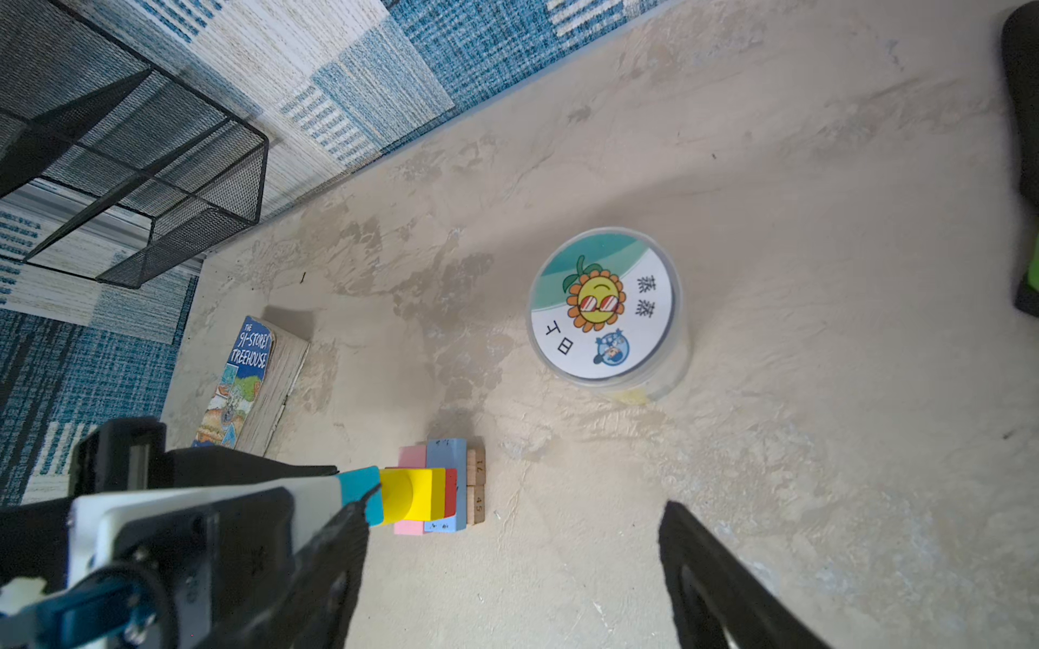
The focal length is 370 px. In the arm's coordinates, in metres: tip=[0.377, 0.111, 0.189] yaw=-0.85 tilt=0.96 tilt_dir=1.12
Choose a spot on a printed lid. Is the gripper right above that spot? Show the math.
Printed lid: at (600, 293)
Where the gripper would land: (642, 497)
Gap right in the picture ~ 0.009 m (measured in the arm's xy plane; from this camera angle, the point appears left of the landing spot)
Gap up in the picture ~ 0.096 m
Picture right, in the arm's axes = (cos(yaw), sin(yaw)) = (cos(-0.85), sin(-0.85)) = (0.660, -0.751)
Picture up, in the arm's axes = (-sin(yaw), cos(yaw)) = (0.751, 0.660)
Move = gap right * picture right + gap up * picture up = 0.009 * (0.660, -0.751) + 0.096 * (0.751, 0.660) = (0.078, 0.057) m
Goal = tip + move = (0.377, 0.111) + (0.078, 0.057) = (0.455, 0.168) m
Distance to move = sqrt(0.078**2 + 0.057**2) = 0.097 m
Lined up (within 0.02 m)? 0.097 >= 0.02, so no
